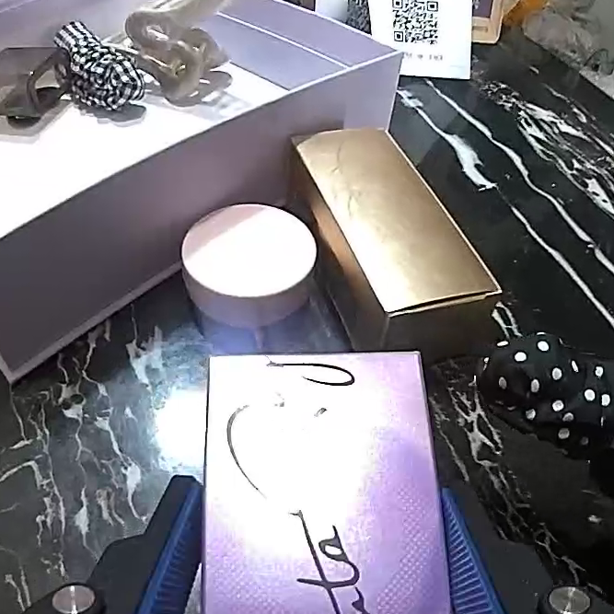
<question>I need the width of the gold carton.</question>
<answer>approx. 5.6 cm</answer>
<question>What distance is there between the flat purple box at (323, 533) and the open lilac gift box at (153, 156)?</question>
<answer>approx. 13.5 cm</answer>
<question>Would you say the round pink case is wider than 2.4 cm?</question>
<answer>yep</answer>
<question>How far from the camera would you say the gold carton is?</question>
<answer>approx. 19.3 cm</answer>
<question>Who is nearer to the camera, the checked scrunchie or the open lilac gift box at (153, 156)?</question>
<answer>the open lilac gift box</answer>
